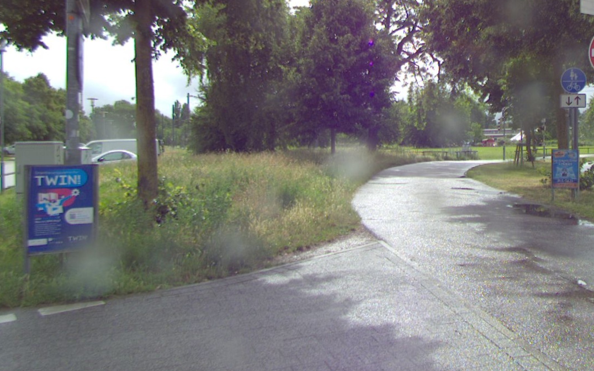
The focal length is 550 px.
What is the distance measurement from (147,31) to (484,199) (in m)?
8.35

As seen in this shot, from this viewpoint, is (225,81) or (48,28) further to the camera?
(225,81)

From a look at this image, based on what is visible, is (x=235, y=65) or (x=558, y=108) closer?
(x=558, y=108)

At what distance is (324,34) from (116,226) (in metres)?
19.4

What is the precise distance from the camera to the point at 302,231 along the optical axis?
838 centimetres

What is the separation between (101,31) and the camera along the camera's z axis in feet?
32.1

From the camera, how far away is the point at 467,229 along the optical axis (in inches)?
339

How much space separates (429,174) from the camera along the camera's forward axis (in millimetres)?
20959

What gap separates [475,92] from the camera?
123 feet

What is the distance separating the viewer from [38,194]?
6038 millimetres

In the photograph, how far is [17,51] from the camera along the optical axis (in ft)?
30.5

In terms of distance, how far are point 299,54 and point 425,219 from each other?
19.8m

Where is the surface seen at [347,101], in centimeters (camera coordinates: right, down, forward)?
(238, -377, 2547)

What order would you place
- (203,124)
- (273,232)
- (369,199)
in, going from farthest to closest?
(203,124) > (369,199) > (273,232)

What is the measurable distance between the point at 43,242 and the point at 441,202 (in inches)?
330

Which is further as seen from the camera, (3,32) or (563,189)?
(563,189)

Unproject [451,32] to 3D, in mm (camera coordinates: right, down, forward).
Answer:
(4473, -4277, 15284)

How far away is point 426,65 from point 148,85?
25430 millimetres

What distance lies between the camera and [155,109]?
32.0 feet

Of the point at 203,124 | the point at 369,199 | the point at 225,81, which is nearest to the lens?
the point at 369,199

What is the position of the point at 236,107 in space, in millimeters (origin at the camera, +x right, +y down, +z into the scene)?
(-3669, -4672, 34519)

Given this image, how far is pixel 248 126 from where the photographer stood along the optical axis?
31814 mm

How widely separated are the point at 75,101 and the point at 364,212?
5940 mm
